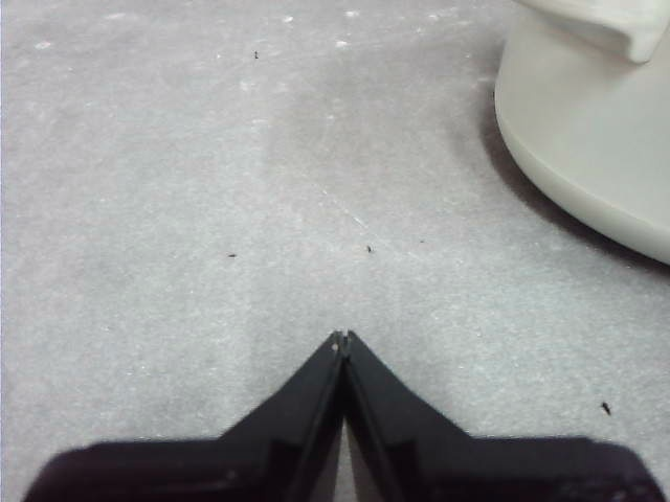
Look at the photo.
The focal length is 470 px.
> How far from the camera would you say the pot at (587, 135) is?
Its depth is about 205 mm.
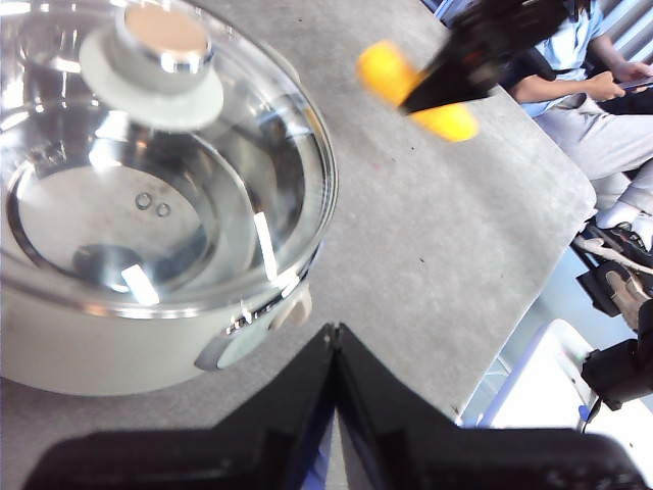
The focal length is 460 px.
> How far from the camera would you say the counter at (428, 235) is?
Its depth is about 547 mm.
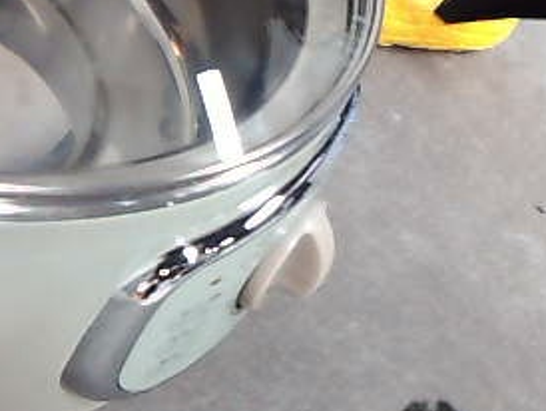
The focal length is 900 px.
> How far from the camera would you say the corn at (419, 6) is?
Its depth is about 487 mm.
